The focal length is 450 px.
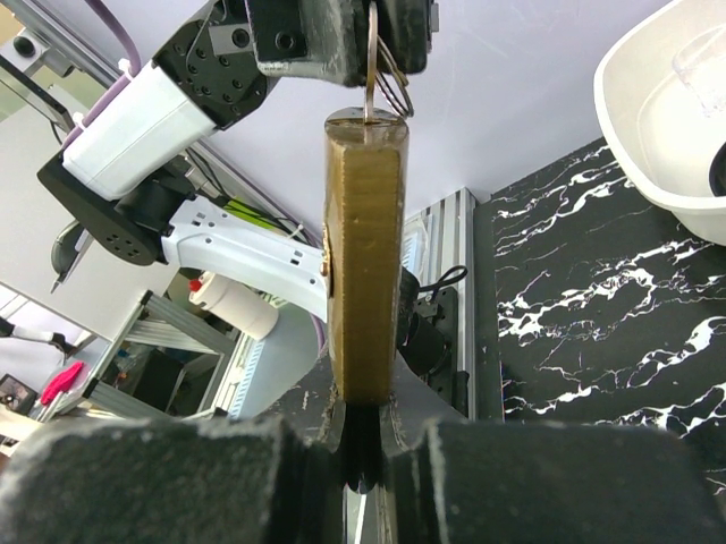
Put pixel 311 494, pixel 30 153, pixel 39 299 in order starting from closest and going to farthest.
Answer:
1. pixel 311 494
2. pixel 39 299
3. pixel 30 153

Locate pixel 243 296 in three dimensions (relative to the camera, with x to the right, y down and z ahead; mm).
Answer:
(-238, 38, 852)

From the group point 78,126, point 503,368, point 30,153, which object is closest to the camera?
point 78,126

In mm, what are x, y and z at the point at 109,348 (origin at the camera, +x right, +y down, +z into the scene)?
(-1196, 333, 2041)

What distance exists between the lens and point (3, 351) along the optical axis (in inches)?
99.93

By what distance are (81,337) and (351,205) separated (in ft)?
10.428

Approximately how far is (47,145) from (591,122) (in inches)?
93.10

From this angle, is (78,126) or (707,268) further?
(707,268)

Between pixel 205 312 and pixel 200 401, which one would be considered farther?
pixel 205 312

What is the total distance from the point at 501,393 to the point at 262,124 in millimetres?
523

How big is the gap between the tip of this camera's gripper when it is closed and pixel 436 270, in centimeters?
50.2

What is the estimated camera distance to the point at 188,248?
0.423 metres

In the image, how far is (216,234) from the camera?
431mm

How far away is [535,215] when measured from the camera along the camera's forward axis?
0.564 m

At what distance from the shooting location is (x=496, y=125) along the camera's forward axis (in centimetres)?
63.2

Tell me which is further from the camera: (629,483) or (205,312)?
(205,312)

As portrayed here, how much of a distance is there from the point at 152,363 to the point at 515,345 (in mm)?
2617

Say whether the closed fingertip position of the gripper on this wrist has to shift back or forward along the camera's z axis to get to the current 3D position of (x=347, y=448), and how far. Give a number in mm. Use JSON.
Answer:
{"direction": "back", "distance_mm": 55}

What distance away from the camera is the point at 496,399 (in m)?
0.444

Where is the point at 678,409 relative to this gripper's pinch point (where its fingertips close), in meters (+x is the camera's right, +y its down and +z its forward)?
(0.235, 0.080, 0.179)

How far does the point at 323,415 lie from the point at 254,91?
0.235 meters

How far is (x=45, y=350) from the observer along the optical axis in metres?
2.633

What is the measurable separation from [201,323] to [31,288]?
77.7 centimetres

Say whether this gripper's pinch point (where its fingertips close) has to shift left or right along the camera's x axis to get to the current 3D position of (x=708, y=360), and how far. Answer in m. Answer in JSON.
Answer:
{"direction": "right", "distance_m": 0.261}

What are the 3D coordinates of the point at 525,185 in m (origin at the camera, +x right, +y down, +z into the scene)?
(0.220, -0.127, 0.616)

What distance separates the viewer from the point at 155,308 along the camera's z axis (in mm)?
2233

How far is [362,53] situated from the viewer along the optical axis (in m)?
0.085
